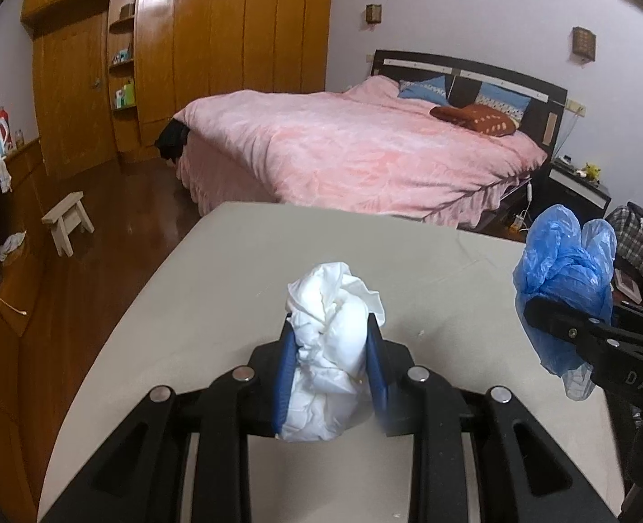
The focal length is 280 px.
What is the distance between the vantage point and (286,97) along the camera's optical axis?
1534 millimetres

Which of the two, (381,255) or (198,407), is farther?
(381,255)

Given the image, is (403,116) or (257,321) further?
(403,116)

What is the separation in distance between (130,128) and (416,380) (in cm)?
322.0

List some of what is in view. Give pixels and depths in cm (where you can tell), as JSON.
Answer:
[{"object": "beige table", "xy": [238, 275], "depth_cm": 31.6}, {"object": "crumpled white tissue wad", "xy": [331, 334], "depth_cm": 10.2}, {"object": "blue bag", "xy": [563, 266], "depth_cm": 11.6}, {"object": "wooden wardrobe", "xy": [192, 49], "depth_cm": 193.1}, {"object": "small stool", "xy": [69, 221]}, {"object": "pink cover", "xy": [374, 152], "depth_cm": 63.8}]

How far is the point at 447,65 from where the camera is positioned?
1.788 metres

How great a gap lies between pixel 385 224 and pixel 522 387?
29.7 cm

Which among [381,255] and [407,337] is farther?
[381,255]

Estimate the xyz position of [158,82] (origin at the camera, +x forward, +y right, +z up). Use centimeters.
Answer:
(192.9, -160.8, 171.3)

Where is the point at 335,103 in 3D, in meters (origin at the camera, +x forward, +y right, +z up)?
(1.437, 0.075, 0.918)

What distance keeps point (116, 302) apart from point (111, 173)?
6.656 feet

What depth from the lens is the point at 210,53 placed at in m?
2.067

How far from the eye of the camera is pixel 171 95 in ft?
6.898

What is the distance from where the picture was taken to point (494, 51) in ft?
4.646

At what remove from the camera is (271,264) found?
0.332 meters

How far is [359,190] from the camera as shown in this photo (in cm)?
55.8

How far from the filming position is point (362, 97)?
6.598ft

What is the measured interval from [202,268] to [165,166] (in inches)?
93.85
